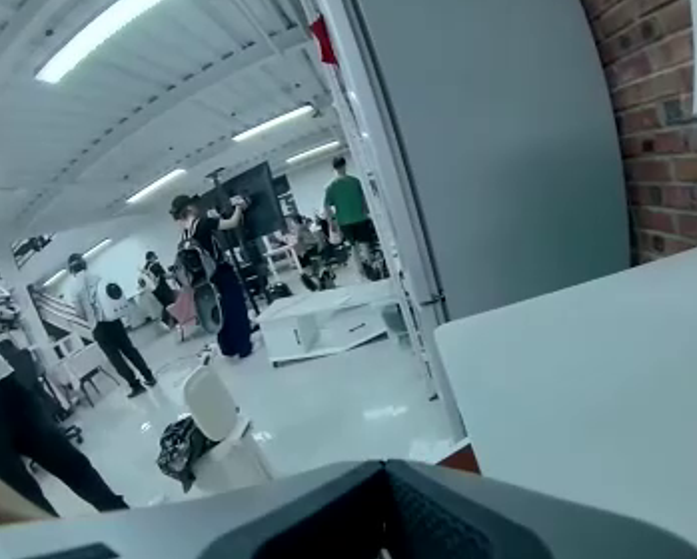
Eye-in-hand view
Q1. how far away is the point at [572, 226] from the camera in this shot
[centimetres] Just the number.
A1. 55.3

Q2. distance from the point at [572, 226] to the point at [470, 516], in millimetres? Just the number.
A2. 696

